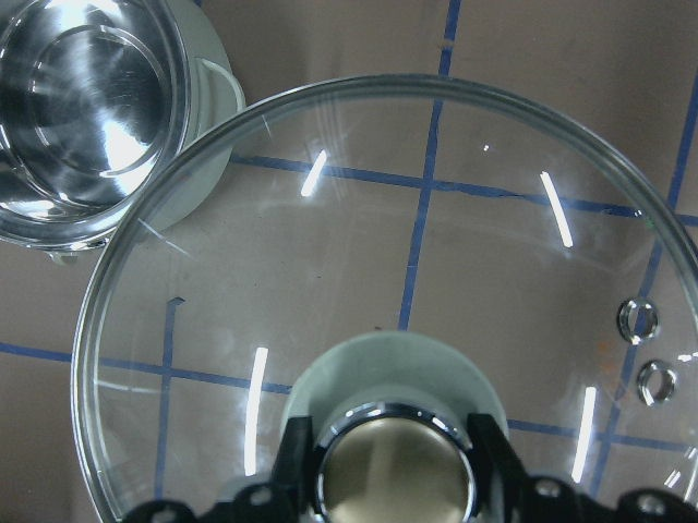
- Along the viewing direction, how far away is the point at (298,106)? [centimeters]
= 19.4
- Estimate, in the real 3D scene, the distance from the point at (373,485) to the point at (347,475). [centimeters]
= 0.7
- what is distance of the point at (358,386) to the camera
[centimeters]
= 15.4
- Depth estimate for the point at (347,475), please. [centimeters]
= 13.2
